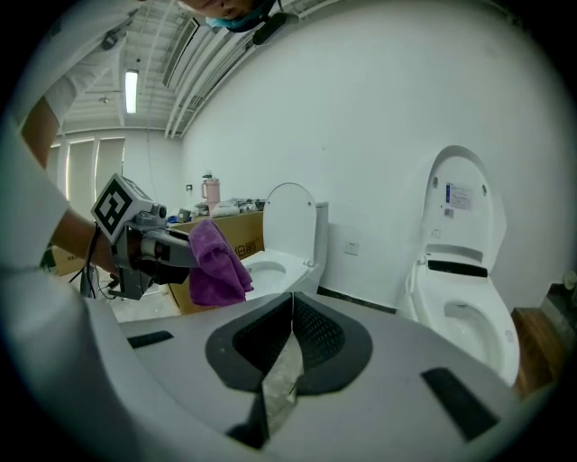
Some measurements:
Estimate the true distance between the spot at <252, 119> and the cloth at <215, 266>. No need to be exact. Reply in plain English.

The actual distance between the spot at <252, 119> and the cloth at <215, 266> is close to 149 centimetres.

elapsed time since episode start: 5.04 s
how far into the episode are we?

5.04 s

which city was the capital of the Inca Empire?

Cusco was the capital of the Inca Empire.

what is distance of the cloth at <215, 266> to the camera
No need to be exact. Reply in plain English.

The z-distance from the camera to the cloth at <215, 266> is 14 centimetres.

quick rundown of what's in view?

Two white toilets with lids up, a gripper holding a cloth, a cardboard box, a pink bottle, a wall outlet and a ceiling light.

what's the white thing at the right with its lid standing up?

a toilet

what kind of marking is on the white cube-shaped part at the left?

a black and white square fiducial-style tag

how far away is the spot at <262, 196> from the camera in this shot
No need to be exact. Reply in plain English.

The spot at <262, 196> sits 118 centimetres from the camera.

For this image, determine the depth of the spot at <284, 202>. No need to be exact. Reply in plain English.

The scene depth at the spot at <284, 202> is 72 centimetres.

